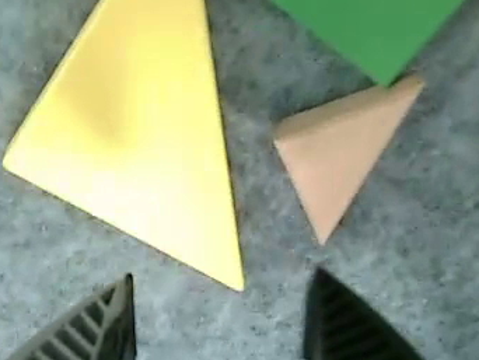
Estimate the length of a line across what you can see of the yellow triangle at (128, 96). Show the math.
True size ≈ 4.1 cm
Endpoints: (29, 111), (216, 84)
Size in the image = √((216 − 29)² + (111 − 84)²) = 189 px
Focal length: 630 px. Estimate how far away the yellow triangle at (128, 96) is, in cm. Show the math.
Depth = focal length × true size ÷ size in the image = 630 × 4.1 ÷ 189 = 13.7 cm
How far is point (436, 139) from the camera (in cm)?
15.8
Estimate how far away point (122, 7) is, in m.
0.128
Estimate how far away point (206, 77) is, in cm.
13.8
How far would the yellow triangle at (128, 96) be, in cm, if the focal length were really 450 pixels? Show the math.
Depth = focal length × true size ÷ size in the image = 450 × 4.1 ÷ 189 = 9.8 cm
